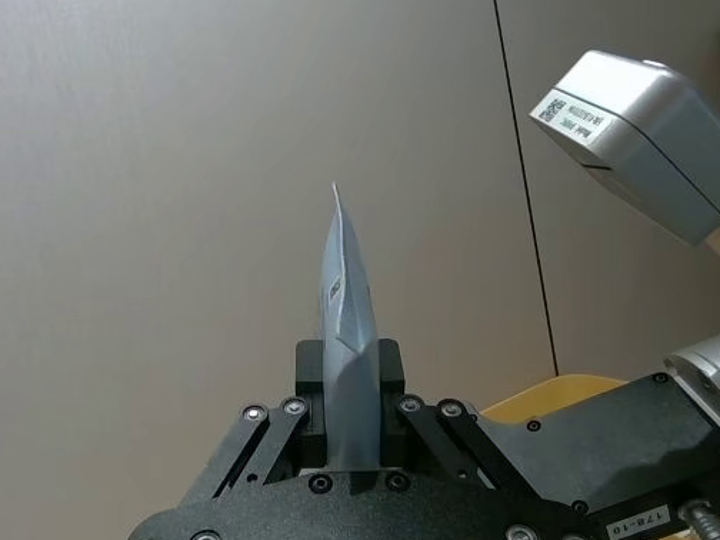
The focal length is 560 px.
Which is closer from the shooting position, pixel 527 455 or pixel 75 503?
pixel 527 455

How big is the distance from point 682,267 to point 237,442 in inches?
30.84

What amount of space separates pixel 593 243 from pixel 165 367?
1.674ft

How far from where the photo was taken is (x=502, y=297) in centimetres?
60.9

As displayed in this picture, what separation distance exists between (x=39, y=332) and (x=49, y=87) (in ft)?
0.56

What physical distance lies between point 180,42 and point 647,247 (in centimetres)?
61.2

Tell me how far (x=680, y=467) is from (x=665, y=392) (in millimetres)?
32

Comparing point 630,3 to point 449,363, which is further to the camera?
point 630,3

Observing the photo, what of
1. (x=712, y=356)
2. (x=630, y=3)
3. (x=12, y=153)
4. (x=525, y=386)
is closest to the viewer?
(x=712, y=356)

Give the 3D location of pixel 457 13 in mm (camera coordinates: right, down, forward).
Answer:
(99, -260, 567)

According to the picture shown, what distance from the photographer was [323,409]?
0.15 metres

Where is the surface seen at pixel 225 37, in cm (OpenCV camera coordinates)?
(-10.9, -18.8, 44.2)

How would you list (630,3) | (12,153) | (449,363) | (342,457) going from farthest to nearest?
1. (630,3)
2. (449,363)
3. (12,153)
4. (342,457)

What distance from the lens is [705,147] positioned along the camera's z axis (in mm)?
128

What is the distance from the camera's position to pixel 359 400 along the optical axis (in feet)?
0.48

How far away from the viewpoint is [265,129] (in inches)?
18.18

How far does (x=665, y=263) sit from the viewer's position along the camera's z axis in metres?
0.75

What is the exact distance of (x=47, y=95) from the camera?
0.38 m

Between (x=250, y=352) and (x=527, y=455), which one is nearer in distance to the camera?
(x=527, y=455)

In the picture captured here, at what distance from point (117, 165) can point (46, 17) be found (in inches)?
4.37

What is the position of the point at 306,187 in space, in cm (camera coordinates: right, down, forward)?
(-4.7, -7.1, 48.3)

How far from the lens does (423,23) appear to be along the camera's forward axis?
1.788 feet

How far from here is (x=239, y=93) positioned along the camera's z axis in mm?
449
